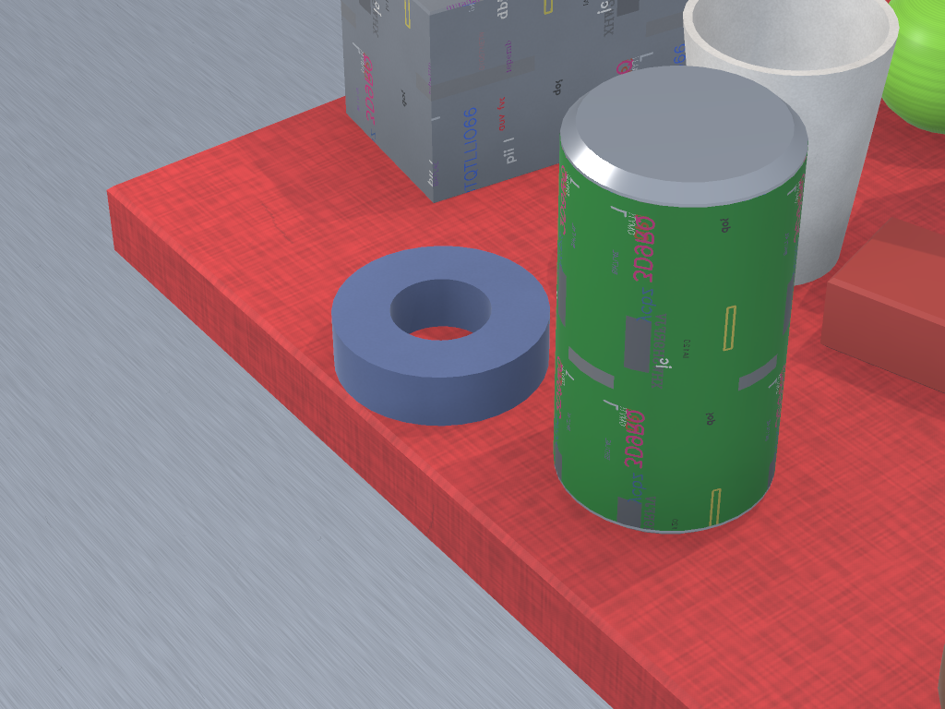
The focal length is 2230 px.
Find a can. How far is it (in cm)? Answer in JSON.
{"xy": [675, 294], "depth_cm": 58.6}
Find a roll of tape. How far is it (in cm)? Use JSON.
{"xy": [447, 366], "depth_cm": 67.5}
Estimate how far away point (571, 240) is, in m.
0.598
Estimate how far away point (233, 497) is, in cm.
190.4
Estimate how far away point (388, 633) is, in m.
1.775
